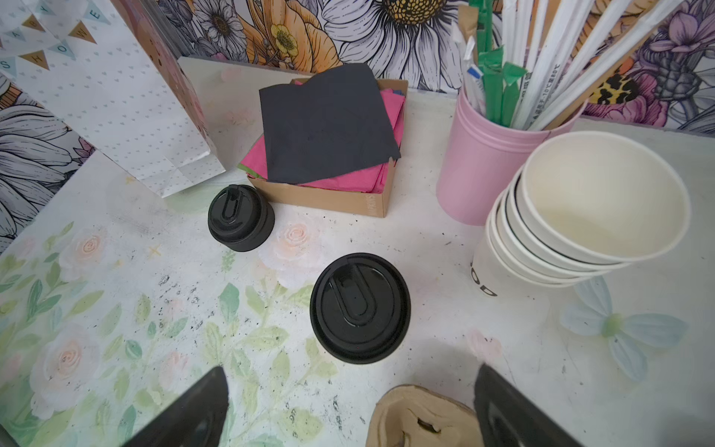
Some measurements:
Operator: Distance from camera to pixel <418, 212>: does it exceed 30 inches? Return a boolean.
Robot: False
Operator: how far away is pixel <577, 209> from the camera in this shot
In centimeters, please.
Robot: 17.8 centimeters
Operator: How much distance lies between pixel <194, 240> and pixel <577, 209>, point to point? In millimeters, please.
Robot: 476 millimeters
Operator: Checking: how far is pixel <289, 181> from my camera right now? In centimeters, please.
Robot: 36.3 centimeters
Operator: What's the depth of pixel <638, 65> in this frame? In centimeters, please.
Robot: 32.9 centimeters
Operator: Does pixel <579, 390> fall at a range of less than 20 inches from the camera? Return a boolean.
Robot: True
